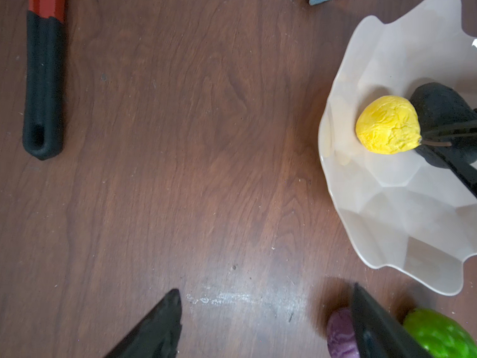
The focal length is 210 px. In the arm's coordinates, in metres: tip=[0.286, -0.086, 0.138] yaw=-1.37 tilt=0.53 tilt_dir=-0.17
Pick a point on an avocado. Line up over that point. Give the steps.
Avocado: at (440, 111)
Going straight down, the gripper lands at: (240, 230)
Offset right in the picture ~ 0.205 m
Offset up in the picture ~ 0.114 m
Picture right, in the arm's axes = (cos(yaw), sin(yaw)) = (cos(-1.37), sin(-1.37)) = (0.199, -0.980)
Picture up, in the arm's axes = (-sin(yaw), cos(yaw)) = (0.980, 0.199)
Move = offset right * picture right + offset up * picture up = 0.205 * (0.199, -0.980) + 0.114 * (0.980, 0.199) = (0.153, -0.178) m
New position = tip + move = (0.286, -0.086) + (0.153, -0.178) = (0.439, -0.264) m
Distance to move = sqrt(0.153**2 + (-0.178)**2) = 0.235 m
Lined up before moving (within 0.02 m)? 0.235 >= 0.02, so no
